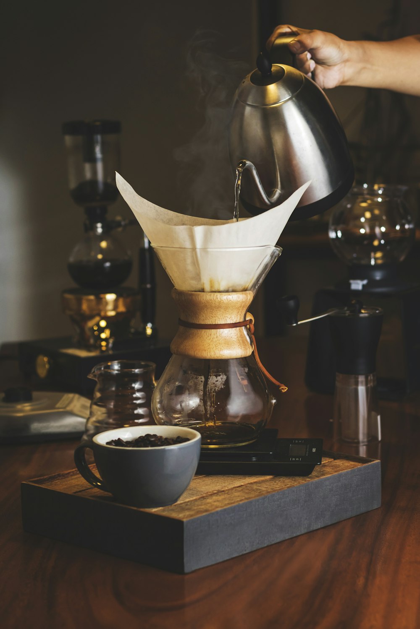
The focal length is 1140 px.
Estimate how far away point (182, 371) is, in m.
1.210
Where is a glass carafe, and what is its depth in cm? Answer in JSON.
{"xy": [214, 346], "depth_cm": 119.1}
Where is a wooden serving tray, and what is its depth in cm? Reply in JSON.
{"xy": [203, 513], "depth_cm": 107.7}
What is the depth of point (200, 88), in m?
1.648
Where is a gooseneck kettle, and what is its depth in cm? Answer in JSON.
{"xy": [286, 139], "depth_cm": 136.3}
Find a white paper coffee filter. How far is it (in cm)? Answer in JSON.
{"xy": [208, 239], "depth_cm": 116.0}
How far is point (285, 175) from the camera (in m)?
1.367
